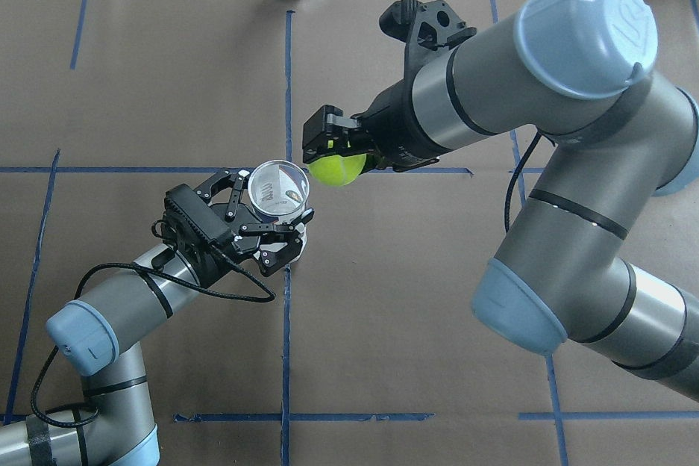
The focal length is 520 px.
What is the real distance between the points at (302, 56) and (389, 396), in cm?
62.3
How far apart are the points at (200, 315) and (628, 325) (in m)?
0.58
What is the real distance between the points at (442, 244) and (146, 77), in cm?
61.0
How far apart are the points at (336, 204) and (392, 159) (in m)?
0.41
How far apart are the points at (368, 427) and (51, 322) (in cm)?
46.0
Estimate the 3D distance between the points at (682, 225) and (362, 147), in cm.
67.9
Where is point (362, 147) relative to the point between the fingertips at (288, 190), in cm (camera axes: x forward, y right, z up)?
-18.1, 7.6, 2.7
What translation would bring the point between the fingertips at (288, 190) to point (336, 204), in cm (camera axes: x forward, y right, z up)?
19.4, 7.7, -0.8
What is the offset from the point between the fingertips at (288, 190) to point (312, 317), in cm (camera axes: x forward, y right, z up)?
12.4, 3.5, -18.5
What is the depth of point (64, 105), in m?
0.94
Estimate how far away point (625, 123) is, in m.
0.35
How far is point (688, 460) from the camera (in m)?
0.74
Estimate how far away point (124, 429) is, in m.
0.60
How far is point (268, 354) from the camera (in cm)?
78.8
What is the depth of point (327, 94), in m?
0.95
